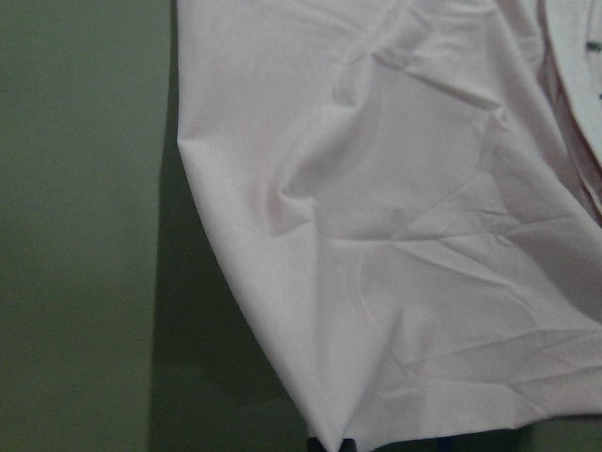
Tell me the distance from the viewpoint to the spot at (41, 388). (Unit: inches) Just the number.
10.4
is the spot at (122, 307) nearer to camera compared to the spot at (502, 87)
True or false?
true
Distance from camera: which is greater, the spot at (415, 41) or the spot at (82, 91)?
spot at (415, 41)
From the viewpoint of this shot, is the spot at (167, 35) under 5.9in away? True or false?
false
Determine whether the spot at (240, 25) is positioned at a distance of less than 30in from the camera. True or false?
true
Using depth, how far is the spot at (415, 41) from the spot at (240, 25) (inches)? Just the number.
5.3
